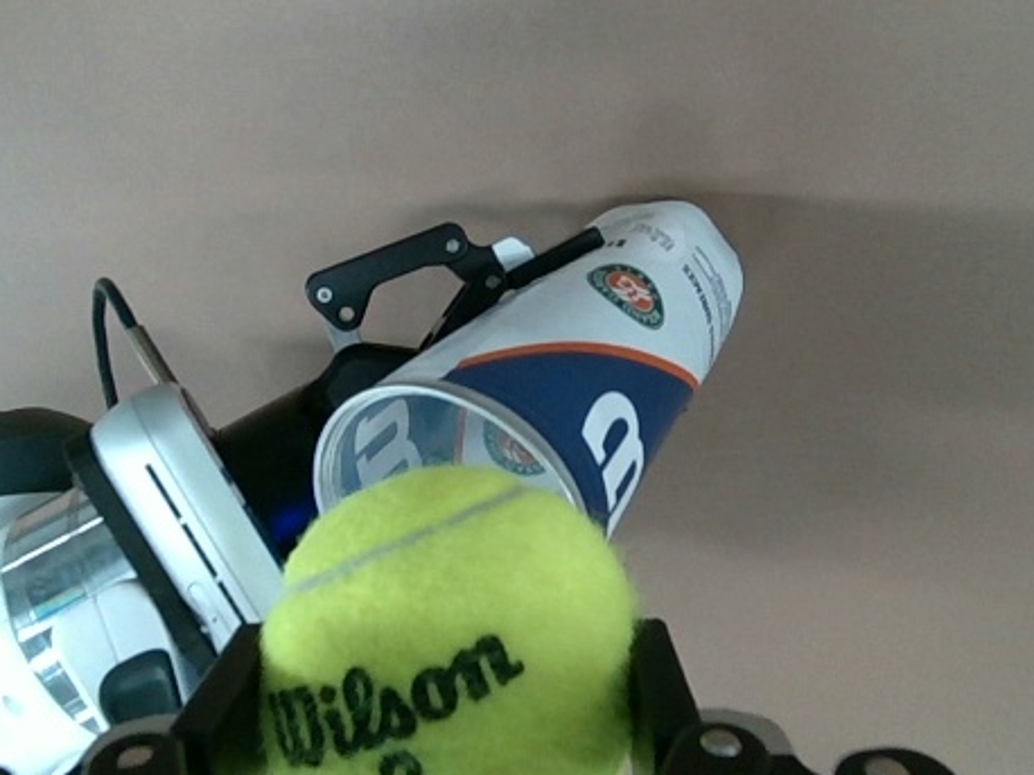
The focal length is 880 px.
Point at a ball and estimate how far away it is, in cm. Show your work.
Pixel: (450, 622)
Edges: (265, 671), (626, 671)
Span in pixels = 626 - 265 = 361 px
Physical span ≈ 5.7 cm
Depth = focal length × physical span / span in pixels = 880 × 5.7 / 361 = 13.9 cm
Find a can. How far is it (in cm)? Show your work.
Pixel: (565, 385)
Edges: (481, 317), (622, 510)
Span in pixels = √((622 - 481)² + (510 - 317)²) = 239 px
Physical span ≈ 6.9 cm
Depth = focal length × physical span / span in pixels = 880 × 6.9 / 239 = 25.4 cm
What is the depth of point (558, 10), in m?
0.358
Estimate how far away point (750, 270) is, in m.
0.375
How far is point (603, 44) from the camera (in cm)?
35.6
